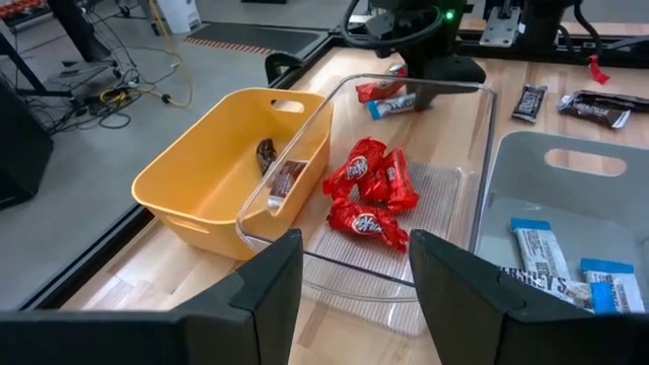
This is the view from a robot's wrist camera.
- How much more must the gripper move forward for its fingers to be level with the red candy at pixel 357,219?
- Roughly 0.191 metres
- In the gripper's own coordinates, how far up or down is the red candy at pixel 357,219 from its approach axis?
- 0.084 metres down
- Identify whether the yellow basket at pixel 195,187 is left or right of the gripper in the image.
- Left
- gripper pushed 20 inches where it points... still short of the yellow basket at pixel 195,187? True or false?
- False
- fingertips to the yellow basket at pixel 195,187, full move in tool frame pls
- 0.162 metres left, 0.074 metres down, 0.254 metres forward
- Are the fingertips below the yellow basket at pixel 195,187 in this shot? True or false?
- True
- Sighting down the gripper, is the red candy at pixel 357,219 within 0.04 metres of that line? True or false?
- False
